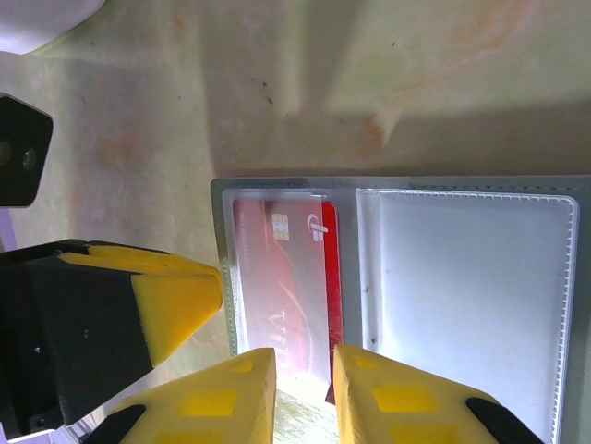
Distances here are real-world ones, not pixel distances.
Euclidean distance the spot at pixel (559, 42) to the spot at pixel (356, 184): 0.07 meters
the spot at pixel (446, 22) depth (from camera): 0.10 meters
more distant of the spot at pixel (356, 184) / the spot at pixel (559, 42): The spot at pixel (356, 184)
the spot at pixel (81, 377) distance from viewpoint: 0.12 meters
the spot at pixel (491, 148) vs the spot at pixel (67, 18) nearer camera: The spot at pixel (491, 148)
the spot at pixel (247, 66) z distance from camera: 0.16 meters
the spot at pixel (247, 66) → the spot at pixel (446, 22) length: 0.08 meters
